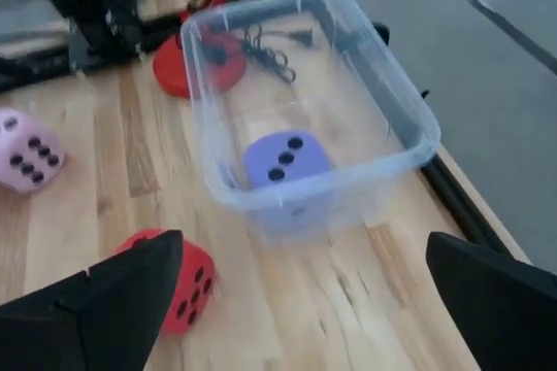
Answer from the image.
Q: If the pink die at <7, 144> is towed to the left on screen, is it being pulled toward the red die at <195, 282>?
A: no
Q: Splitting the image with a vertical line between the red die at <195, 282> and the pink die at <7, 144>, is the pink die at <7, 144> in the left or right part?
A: left
